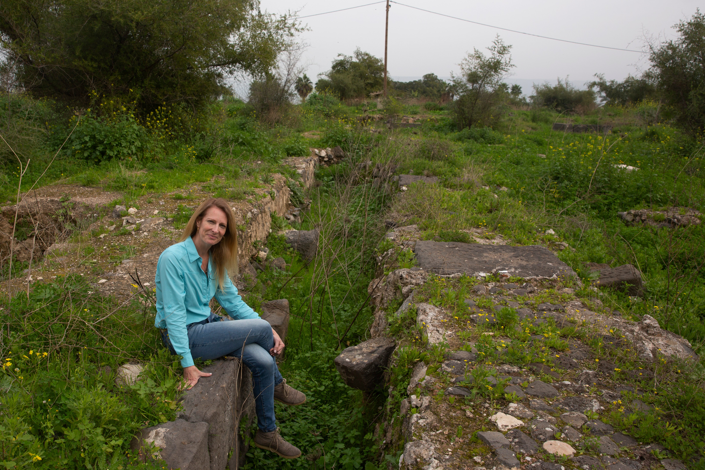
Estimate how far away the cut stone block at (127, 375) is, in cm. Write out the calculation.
Opposite edges: (117, 369), (143, 369)
Actual span ≈ 16.7 cm
Span in the image = 143 - 117 = 26 px
Focal length ≈ 390 px
Distance = focal length × actual span / span in the image = 390 × 16.7 / 26 = 250.5 cm
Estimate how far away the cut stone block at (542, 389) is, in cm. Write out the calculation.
Opposite edges: (526, 387), (559, 394)
Actual span ≈ 21.8 cm
Span in the image = √((559 - 526)² + (394 - 387)²) = 34 px
Distance = focal length × actual span / span in the image = 390 × 21.8 / 34 = 250.1 cm
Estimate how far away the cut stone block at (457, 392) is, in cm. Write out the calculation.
Opposite edges: (445, 390), (471, 392)
Actual span ≈ 16.6 cm
Span in the image = √((471 - 445)² + (392 - 390)²) = 26 px
Distance = focal length × actual span / span in the image = 390 × 16.6 / 26 = 249.0 cm
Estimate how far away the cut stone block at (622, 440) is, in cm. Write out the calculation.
Opposite edges: (611, 435), (637, 445)
Actual span ≈ 15.2 cm
Span in the image = √((637 - 611)² + (445 - 435)²) = 28 px
Distance = focal length × actual span / span in the image = 390 × 15.2 / 28 = 211.7 cm
